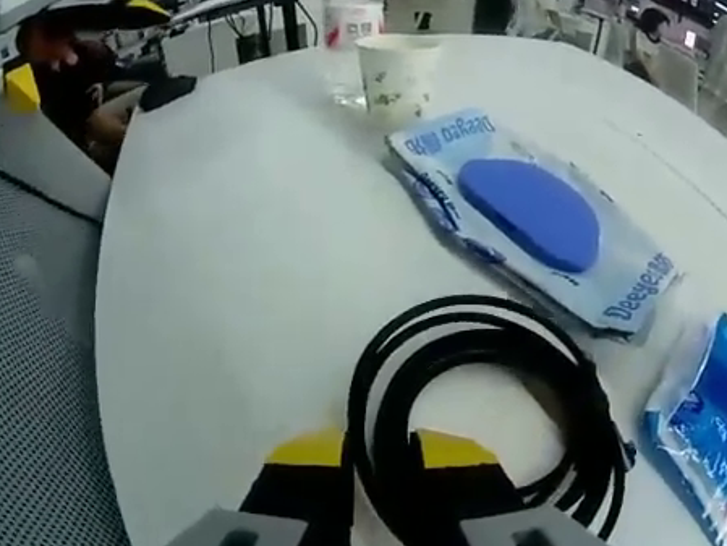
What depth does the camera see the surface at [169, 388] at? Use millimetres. 141
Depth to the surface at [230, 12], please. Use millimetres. 555
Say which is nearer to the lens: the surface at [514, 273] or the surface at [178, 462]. surface at [178, 462]
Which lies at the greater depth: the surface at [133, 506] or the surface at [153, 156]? surface at [153, 156]
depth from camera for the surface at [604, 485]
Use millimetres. 90
